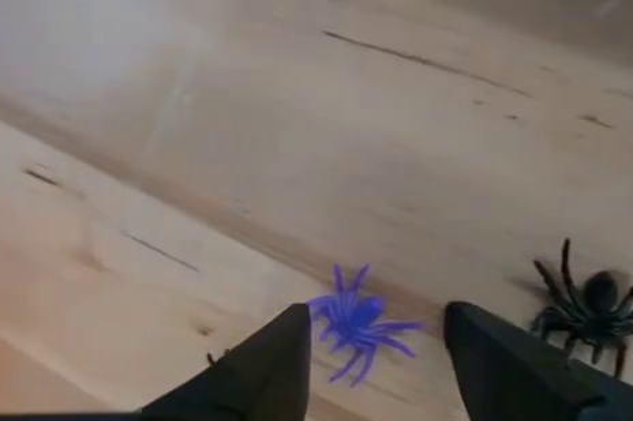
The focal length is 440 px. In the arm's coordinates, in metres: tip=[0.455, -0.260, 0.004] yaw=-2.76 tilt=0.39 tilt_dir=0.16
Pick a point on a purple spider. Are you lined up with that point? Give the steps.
Purple spider: at (355, 320)
Where the gripper would land: (392, 316)
Gap right in the picture ≈ -0.010 m
Gap up in the picture ≈ -0.003 m
Picture right, in the arm's axes = (cos(yaw), sin(yaw)) = (cos(-2.76), sin(-2.76)) = (-0.928, -0.372)
Picture up, in the arm's axes = (-sin(yaw), cos(yaw)) = (0.372, -0.928)
Move = gap right · picture right + gap up · picture up = -0.010 · (-0.928, -0.372) + (-0.003) · (0.372, -0.928) = (0.008, 0.007) m
New position = tip + move = (0.455, -0.260) + (0.008, 0.007) = (0.463, -0.253) m
Distance to move = √(0.008² + 0.007²) = 0.011 m
Lined up (within 0.02 m)? 0.011 < 0.02, so yes
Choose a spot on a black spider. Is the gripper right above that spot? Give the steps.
Black spider: at (600, 307)
Where the gripper would land: (392, 316)
Gap right in the picture ≈ 0.046 m
Gap up in the picture ≈ 0.010 m
Picture right, in the arm's axes = (cos(yaw), sin(yaw)) = (cos(-2.76), sin(-2.76)) = (-0.928, -0.372)
Picture up, in the arm's axes = (-sin(yaw), cos(yaw)) = (0.372, -0.928)
Move = gap right · picture right + gap up · picture up = 0.046 · (-0.928, -0.372) + 0.010 · (0.372, -0.928) = (-0.039, -0.026) m
New position = tip + move = (0.455, -0.260) + (-0.039, -0.026) = (0.416, -0.286) m
Distance to move = √((-0.039)² + (-0.026)²) = 0.047 m
Lined up (within 0.02 m)? 0.047 ≥ 0.02, so no
